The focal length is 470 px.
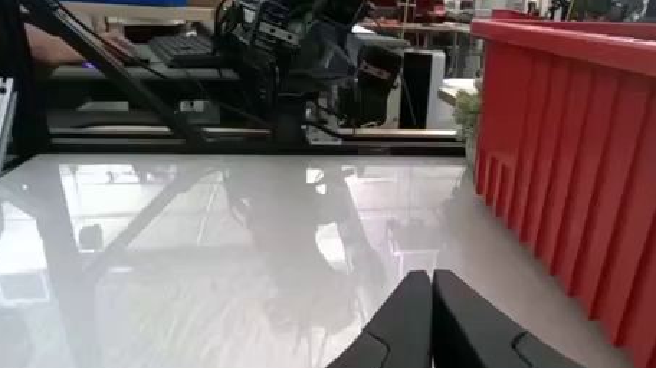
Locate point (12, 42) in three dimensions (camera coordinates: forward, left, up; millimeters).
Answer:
(677, 413, 185)

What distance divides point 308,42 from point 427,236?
0.264 metres

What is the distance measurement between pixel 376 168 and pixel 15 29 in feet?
1.696

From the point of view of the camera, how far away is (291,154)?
0.790 m

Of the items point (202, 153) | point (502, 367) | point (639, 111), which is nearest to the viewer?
point (502, 367)

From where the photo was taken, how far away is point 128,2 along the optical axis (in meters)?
1.956

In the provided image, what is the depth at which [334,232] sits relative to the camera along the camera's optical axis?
0.518 meters

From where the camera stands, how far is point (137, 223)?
538mm

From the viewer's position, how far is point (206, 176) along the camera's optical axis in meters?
0.686

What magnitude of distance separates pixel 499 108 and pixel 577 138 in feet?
0.517

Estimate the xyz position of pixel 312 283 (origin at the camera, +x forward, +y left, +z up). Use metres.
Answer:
(0.421, 0.013, -0.091)

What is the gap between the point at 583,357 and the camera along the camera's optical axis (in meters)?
0.311

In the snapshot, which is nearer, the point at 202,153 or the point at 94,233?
the point at 94,233

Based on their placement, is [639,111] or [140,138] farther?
[140,138]

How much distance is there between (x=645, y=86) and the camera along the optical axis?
27.6cm

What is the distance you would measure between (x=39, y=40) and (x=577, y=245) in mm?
748

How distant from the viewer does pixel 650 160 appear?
10.68 inches

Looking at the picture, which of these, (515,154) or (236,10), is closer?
(515,154)

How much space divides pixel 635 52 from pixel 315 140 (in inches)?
22.59

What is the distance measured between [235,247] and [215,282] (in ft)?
0.212

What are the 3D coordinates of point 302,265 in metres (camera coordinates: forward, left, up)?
(0.452, 0.023, -0.079)

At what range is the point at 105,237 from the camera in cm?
50.6

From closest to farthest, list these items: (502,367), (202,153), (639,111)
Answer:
(502,367) → (639,111) → (202,153)
